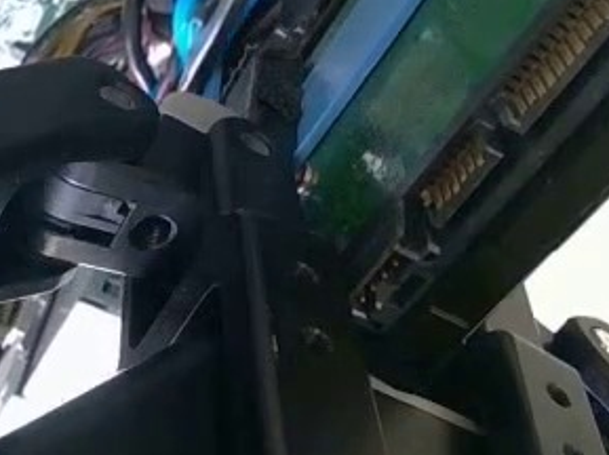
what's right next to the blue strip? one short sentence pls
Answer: The blue strip runs alongside a green circuit board.
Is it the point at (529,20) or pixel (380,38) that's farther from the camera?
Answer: Pixel (380,38).
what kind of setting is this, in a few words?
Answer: close-up of electronics hardware and cables
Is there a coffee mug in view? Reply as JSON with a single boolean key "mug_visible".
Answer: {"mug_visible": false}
